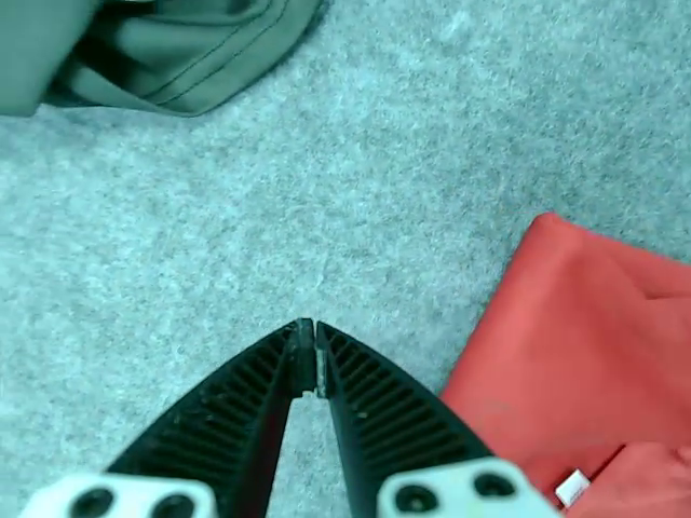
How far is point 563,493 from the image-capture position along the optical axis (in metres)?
0.23

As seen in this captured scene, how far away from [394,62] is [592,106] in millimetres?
82

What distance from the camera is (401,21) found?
18.8 cm

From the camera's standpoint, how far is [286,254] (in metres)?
0.22

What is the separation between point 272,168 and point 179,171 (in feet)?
0.13

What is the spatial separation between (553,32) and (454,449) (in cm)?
17.1

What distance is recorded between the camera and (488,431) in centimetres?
22.5

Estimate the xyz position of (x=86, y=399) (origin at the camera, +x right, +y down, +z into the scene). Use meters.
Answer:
(-0.117, 0.070, 0.236)

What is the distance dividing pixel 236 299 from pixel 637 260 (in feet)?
0.57

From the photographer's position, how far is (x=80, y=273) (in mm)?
217

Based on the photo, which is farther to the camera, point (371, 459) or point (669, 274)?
point (669, 274)

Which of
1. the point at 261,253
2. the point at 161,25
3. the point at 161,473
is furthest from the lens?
the point at 261,253

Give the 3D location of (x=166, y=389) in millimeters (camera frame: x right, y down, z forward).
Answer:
(-79, 65, 235)

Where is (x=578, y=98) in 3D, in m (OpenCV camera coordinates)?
(0.099, -0.062, 0.198)

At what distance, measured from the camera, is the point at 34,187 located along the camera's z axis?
0.20 meters

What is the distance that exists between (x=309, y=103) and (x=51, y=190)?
0.371 ft

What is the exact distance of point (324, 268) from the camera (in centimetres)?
21.8

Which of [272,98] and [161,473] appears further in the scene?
[272,98]

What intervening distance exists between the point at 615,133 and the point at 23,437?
0.30 meters

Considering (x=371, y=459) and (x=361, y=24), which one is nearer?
(x=371, y=459)

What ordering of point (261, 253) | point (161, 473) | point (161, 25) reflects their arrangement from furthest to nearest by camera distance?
point (261, 253) → point (161, 25) → point (161, 473)

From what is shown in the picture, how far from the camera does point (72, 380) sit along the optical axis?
9.17 inches

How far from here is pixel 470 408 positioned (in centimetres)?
22.7
